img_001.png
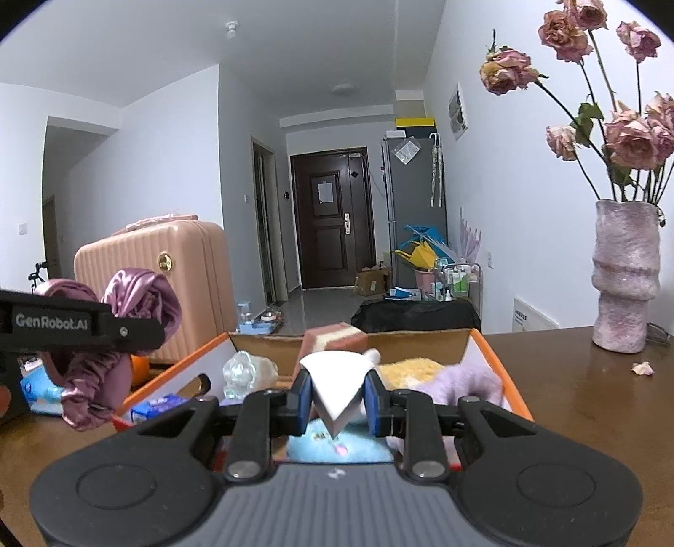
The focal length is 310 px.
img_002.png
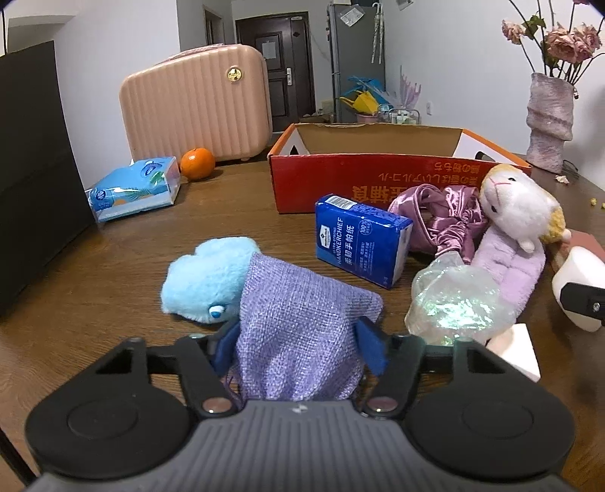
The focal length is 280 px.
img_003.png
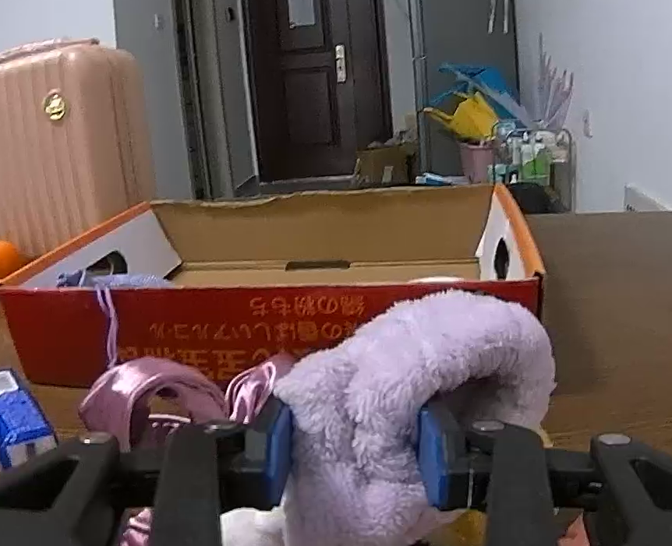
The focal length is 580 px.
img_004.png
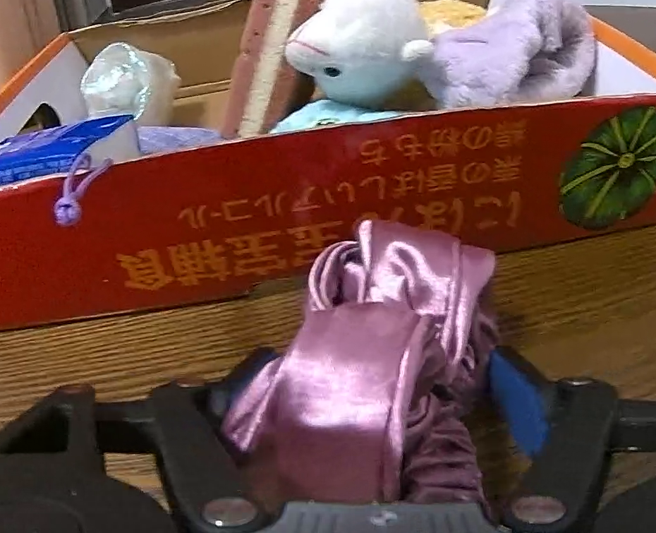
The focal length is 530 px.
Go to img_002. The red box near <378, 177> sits 28.6 cm from the camera.
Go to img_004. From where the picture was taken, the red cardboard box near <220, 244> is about 18.3 cm away.
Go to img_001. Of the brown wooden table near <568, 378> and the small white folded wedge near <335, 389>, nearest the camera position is the small white folded wedge.
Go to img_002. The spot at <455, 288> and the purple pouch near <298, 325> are 8.3 cm apart.
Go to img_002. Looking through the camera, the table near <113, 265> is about 27.0 cm away.
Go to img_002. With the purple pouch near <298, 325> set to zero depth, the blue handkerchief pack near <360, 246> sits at 6.9 cm.
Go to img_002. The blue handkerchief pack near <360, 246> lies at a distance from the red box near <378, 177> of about 11.5 cm.
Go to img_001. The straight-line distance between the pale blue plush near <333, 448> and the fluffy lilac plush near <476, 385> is 11.1 cm.
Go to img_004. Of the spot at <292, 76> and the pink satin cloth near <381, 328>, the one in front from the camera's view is the pink satin cloth near <381, 328>.
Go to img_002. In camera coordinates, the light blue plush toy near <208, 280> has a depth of 18.1 cm.
